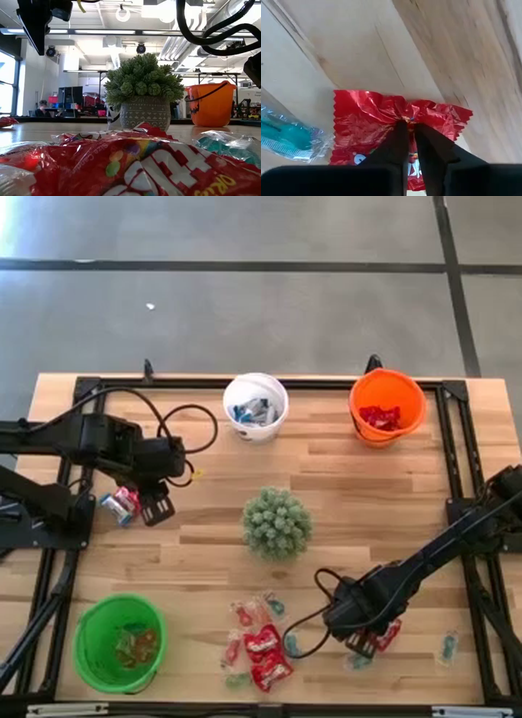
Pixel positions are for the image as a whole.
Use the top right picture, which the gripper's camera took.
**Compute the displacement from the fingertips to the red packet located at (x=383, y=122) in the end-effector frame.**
Left by 1.8 cm / up by 1.2 cm / back by 1.6 cm

